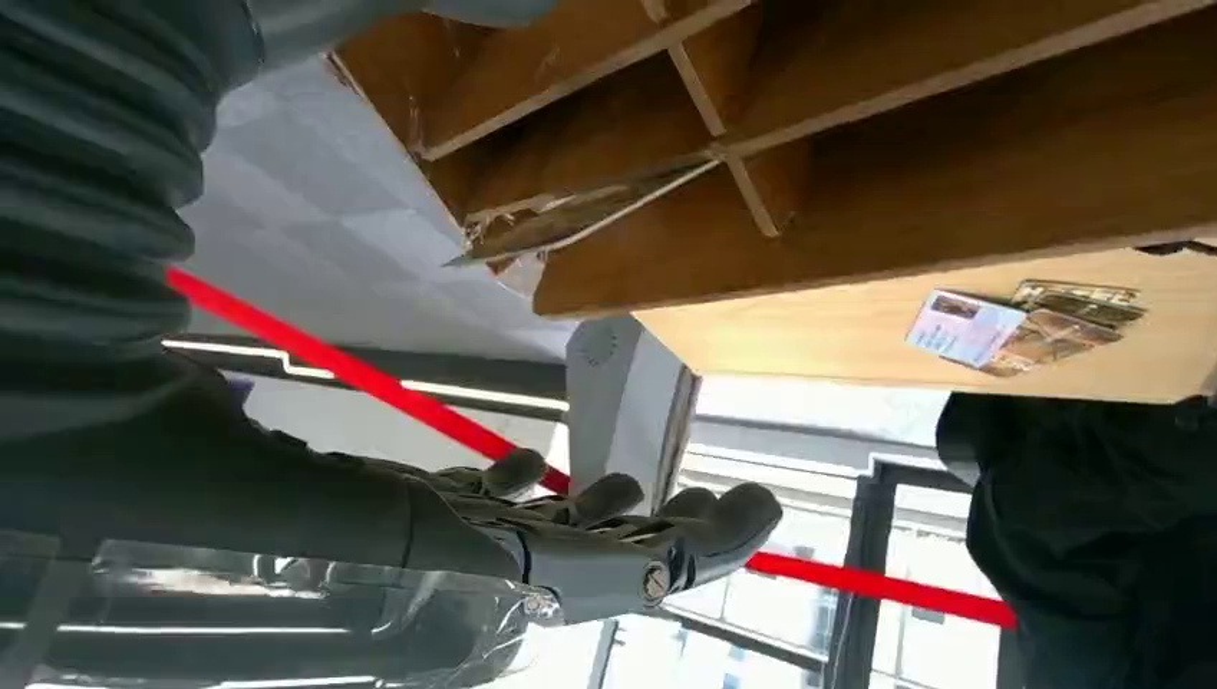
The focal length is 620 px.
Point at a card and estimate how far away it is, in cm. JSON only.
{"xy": [965, 326], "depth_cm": 41.3}
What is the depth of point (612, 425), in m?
1.304
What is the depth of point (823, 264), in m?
0.136
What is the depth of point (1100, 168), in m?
0.107
